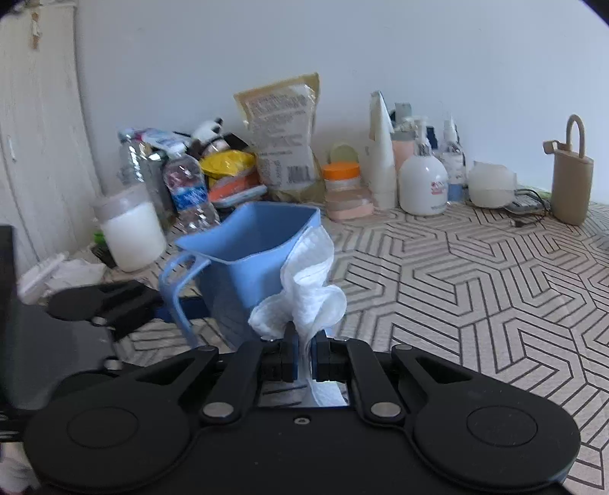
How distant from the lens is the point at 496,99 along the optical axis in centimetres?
32.7

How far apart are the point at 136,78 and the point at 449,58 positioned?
722 millimetres

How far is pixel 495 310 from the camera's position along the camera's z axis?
7.23 inches

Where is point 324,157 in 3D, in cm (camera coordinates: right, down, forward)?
(4.1, -19.3, 48.5)

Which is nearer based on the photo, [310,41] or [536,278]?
[536,278]

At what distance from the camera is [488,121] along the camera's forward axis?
354 mm

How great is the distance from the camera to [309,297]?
0.108 metres

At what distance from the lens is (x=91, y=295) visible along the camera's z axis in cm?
13.7

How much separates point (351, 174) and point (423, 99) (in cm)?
19.2

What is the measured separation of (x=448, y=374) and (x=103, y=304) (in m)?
0.166

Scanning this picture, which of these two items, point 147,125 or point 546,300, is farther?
point 147,125

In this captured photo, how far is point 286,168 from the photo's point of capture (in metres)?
0.423

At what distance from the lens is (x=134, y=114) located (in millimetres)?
593

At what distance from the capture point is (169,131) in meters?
0.587

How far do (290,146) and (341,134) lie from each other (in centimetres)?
12.1

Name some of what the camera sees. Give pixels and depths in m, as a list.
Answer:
- white cloth [308, 293]: 0.109 m
- geometric-patterned cover [475, 286]: 0.212 m
- white jar [129, 228]: 0.320 m

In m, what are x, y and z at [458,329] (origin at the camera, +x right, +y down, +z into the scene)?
(0.112, 0.045, 0.179)

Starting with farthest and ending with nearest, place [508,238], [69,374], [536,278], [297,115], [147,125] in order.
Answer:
[147,125]
[297,115]
[508,238]
[536,278]
[69,374]
